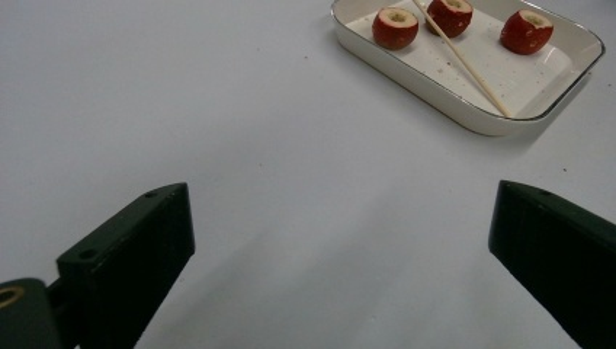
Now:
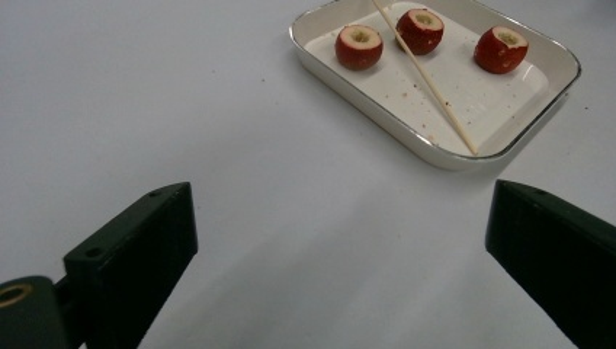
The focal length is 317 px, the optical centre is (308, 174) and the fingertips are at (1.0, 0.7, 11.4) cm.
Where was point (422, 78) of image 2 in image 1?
[456, 56]
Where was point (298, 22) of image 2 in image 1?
[337, 4]
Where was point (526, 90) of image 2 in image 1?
[552, 69]
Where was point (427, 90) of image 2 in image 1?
[461, 67]
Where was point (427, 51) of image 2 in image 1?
[457, 34]
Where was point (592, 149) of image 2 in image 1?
out of view
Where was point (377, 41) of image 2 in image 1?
[413, 21]
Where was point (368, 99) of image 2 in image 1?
[410, 68]
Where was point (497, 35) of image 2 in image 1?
[524, 17]
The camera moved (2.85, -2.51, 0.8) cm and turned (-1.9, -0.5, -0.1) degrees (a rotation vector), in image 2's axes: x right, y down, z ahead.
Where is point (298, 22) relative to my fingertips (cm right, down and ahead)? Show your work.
Match in image 1: (337, 4)
Lens distortion: small
With the camera's turn undone = (337, 4) rotated by (1.9, 0.5, 0.1) degrees = (341, -10)
Parallax in x = 341 - 298 = 43 px
Pixels from centre = 341 - 308 = 33 px
Depth = (focal length · move right - pixels from centre · move ahead) / parallax = (317 · 2.85 - 33 · 0.8) / 43 = (903.45 - 26.4) / 43 = 877.05 / 43 = 20.4 cm
Right of the camera = (x - centre x) · depth / focal length = (298 - 308) · 20.4 / 317 = -0.6 cm
Down from the camera = (y - centre y) · depth / focal length = (22 - 174) · 20.4 / 317 = -9.8 cm
Offset = (right, down, depth) - fingertips = (-0.6, -9.8, 20.4) - (1.0, 0.7, 11.4) = (-1.6, -10.5, 9.0) cm
Is that point where the fingertips would close? no
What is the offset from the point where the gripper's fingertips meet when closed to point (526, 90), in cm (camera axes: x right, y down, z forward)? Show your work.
Match in image 1: (552, 69)
Lens distortion: small
With the camera's turn undone = (552, 69) rotated by (1.9, 0.5, 0.1) degrees = (560, 57)
Parallax in x = 560 - 526 = 34 px
Pixels from centre = 560 - 308 = 252 px
Depth = (focal length · move right - pixels from centre · move ahead) / parallax = (317 · 2.85 - 252 · 0.8) / 34 = (903.45 - 201.6) / 34 = 701.85 / 34 = 20.6 cm
Right of the camera ≈ 14.4 cm
Down from the camera ≈ -5.5 cm
Offset = (right, down, depth) - fingertips = (14.4, -5.5, 20.6) - (1.0, 0.7, 11.4) = (13.4, -6.2, 9.2) cm
Is that point where the fingertips would close? no
